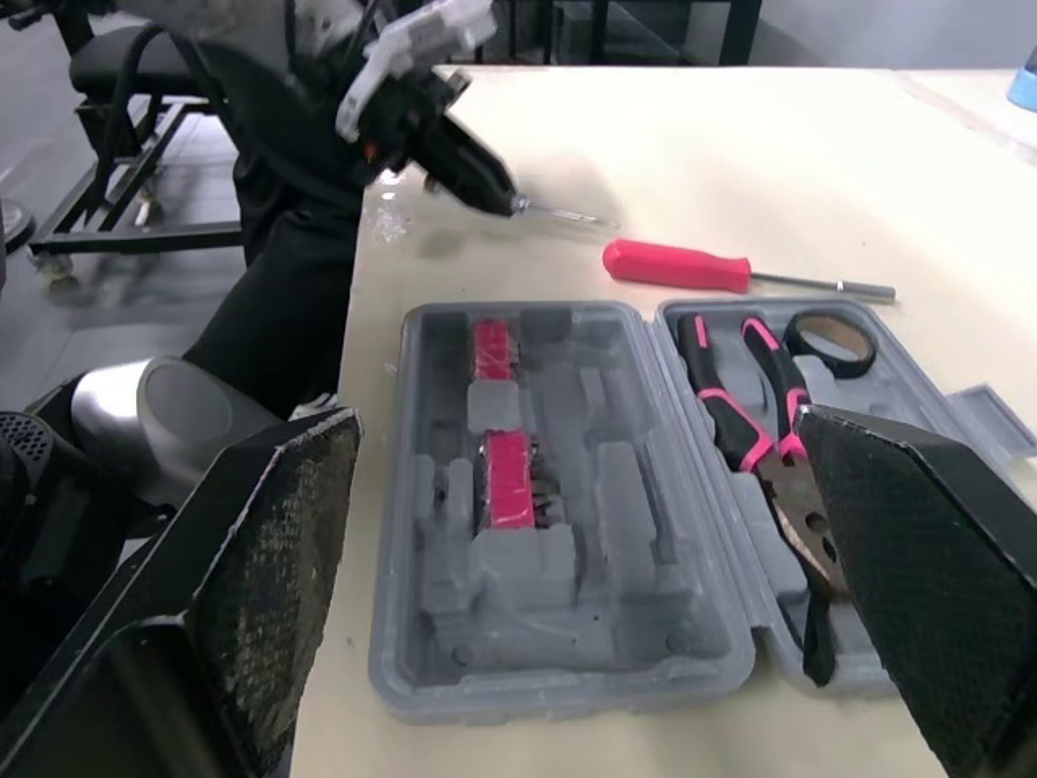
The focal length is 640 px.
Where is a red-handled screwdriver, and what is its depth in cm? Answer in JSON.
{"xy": [650, 263], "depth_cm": 35.9}
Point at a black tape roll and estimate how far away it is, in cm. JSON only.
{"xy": [830, 336], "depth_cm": 31.2}
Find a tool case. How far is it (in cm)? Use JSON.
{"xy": [639, 603], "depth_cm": 21.4}
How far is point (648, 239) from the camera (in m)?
0.410
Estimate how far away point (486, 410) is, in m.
0.269
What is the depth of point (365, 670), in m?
0.200
